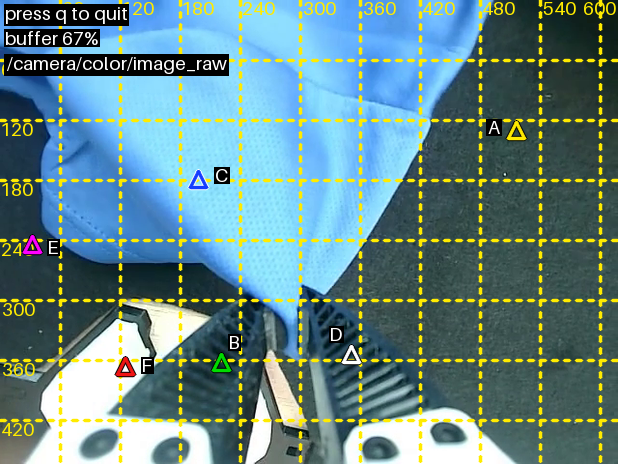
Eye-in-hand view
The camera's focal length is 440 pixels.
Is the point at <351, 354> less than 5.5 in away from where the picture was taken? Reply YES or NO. YES
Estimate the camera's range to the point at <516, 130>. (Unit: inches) The distance between the lens and the point at <516, 130> is 7.4 in.
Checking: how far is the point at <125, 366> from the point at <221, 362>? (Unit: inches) The 3D distance between the point at <125, 366> and the point at <221, 362> comes to 4.7 in.
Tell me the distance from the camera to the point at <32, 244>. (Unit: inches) The depth of the point at <32, 244> is 7.7 in.
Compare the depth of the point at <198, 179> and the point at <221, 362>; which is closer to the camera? Of the point at <198, 179> and the point at <221, 362>, nearest the camera position is the point at <221, 362>.
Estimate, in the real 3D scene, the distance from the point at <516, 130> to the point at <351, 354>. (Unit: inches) A straight line from the point at <516, 130> to the point at <351, 354> would be 5.4 in long.
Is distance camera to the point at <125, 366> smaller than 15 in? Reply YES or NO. YES
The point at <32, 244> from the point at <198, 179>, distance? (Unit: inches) The distance from the point at <32, 244> to the point at <198, 179> is 4.5 in.
